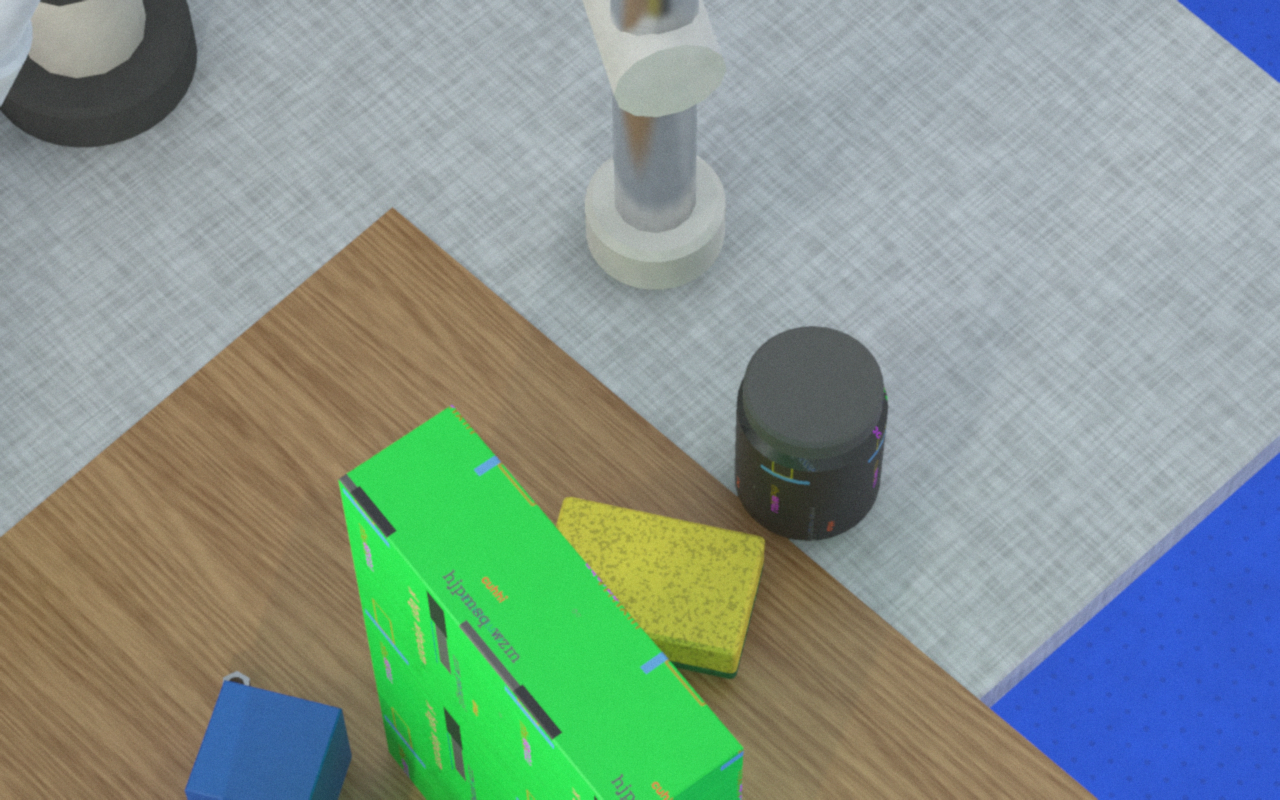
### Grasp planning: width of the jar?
~0.07 m.

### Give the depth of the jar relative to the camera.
~1.59 m.

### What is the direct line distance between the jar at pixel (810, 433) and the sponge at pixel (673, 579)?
~0.10 m.

